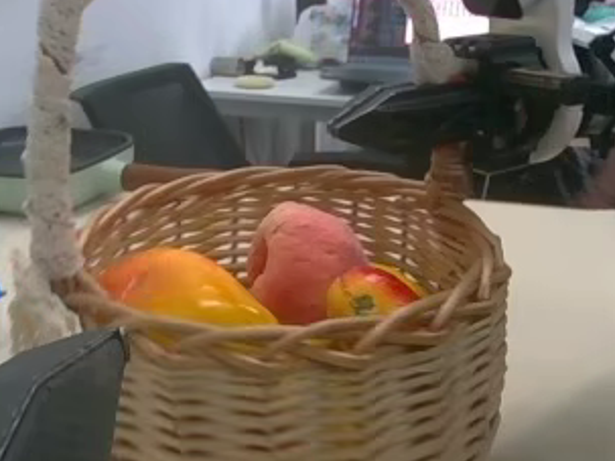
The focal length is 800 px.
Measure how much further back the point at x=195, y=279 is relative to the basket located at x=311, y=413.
0.061 metres
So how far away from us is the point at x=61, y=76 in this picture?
0.258 metres
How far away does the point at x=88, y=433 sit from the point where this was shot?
0.085 metres
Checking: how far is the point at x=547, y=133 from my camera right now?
0.359 metres
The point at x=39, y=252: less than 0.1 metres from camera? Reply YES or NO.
NO
